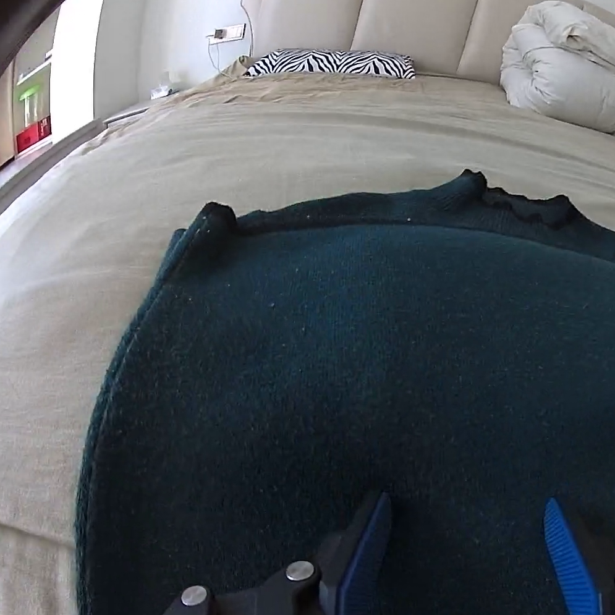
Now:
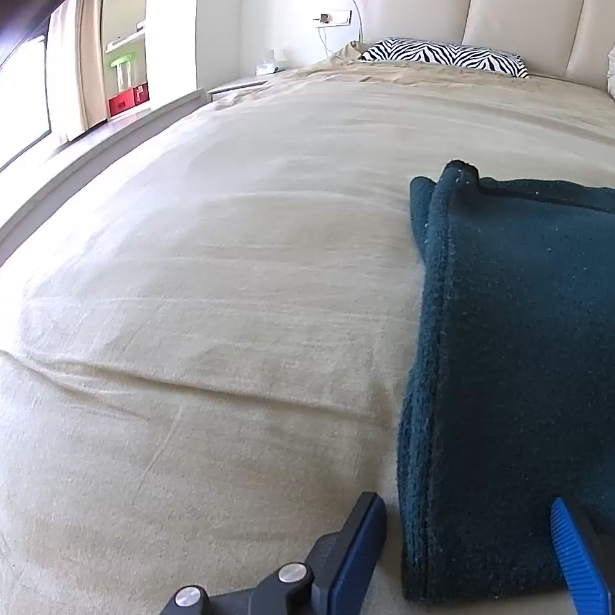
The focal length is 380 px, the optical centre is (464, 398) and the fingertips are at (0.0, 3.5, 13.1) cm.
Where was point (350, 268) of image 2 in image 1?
[78, 371]
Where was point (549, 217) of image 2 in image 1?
[303, 250]
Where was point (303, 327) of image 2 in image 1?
[36, 451]
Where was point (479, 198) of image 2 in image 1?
[225, 245]
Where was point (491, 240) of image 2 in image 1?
[198, 309]
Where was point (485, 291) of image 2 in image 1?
[152, 390]
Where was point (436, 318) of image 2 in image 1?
[95, 426]
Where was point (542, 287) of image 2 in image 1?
[228, 369]
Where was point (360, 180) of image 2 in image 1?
[136, 241]
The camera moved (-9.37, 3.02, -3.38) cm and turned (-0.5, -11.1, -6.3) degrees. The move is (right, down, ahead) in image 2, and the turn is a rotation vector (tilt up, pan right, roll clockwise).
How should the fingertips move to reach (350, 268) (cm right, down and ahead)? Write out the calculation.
In image 1: (78, 371)
Lens distortion: too large to triangulate
Depth ≈ 16.5 cm
Right of the camera ≈ -5.3 cm
Down from the camera ≈ -6.1 cm
From the fingertips = (right, down, depth) − fingertips = (-5.3, -6.1, 16.5) − (0.0, 3.5, 13.1) = (-5.3, -9.6, 3.4) cm
Between the fingers? no
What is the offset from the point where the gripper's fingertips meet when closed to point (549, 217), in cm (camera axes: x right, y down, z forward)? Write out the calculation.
In image 1: (303, 250)
Lens distortion: too large to triangulate
Depth ≈ 21.4 cm
Right of the camera ≈ 5.3 cm
Down from the camera ≈ -11.3 cm
From the fingertips = (right, down, depth) − fingertips = (5.3, -11.3, 21.4) − (0.0, 3.5, 13.1) = (5.3, -14.8, 8.3) cm
Between the fingers? no
